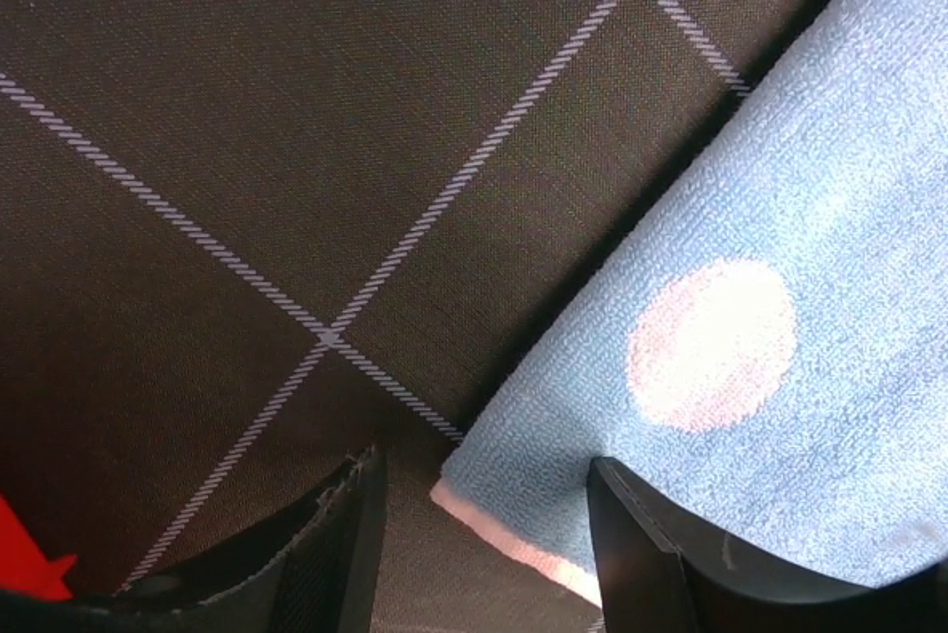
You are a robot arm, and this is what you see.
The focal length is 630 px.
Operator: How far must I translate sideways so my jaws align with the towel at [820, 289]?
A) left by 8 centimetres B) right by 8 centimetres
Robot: B
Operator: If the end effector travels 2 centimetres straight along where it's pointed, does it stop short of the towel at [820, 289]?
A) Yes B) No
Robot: A
